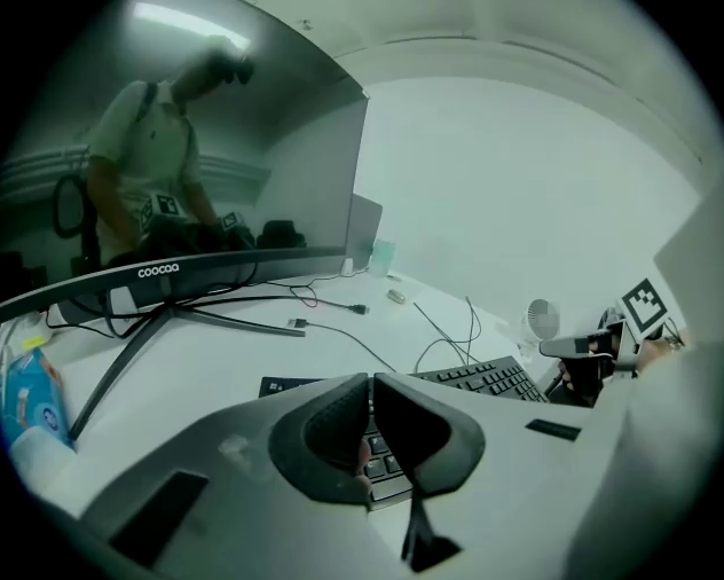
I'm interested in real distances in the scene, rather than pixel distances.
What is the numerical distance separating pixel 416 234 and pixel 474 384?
0.644 m

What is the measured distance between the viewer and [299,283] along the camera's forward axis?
1.390 feet

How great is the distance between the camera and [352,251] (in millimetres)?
545

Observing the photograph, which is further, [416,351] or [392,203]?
[392,203]

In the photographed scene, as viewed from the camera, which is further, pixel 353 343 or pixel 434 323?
pixel 434 323

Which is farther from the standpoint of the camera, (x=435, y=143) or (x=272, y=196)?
(x=435, y=143)

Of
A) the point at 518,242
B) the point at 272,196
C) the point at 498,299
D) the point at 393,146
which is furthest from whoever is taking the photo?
the point at 393,146

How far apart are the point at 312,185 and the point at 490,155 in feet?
2.320

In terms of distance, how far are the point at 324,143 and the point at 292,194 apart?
0.106 m

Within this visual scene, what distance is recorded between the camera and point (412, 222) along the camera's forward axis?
0.702 metres

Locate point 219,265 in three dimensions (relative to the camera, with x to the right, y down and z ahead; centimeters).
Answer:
(-16.3, -2.8, 16.5)

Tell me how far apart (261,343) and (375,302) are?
283 millimetres

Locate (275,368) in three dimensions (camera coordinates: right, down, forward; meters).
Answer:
(-0.107, 0.097, 0.190)

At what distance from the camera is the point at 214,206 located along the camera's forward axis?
0.474 feet

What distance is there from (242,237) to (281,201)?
0.240 feet

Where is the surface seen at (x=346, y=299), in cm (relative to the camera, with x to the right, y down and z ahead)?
(-3.7, 2.3, 41.1)

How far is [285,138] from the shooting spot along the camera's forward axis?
0.575 ft

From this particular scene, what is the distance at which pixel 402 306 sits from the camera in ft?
1.489

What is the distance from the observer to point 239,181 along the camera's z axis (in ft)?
0.513

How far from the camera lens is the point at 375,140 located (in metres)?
0.720

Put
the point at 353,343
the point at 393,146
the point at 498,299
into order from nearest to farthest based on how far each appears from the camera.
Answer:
the point at 353,343
the point at 498,299
the point at 393,146

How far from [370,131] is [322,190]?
0.835 meters

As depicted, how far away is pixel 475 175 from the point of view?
20.36 inches
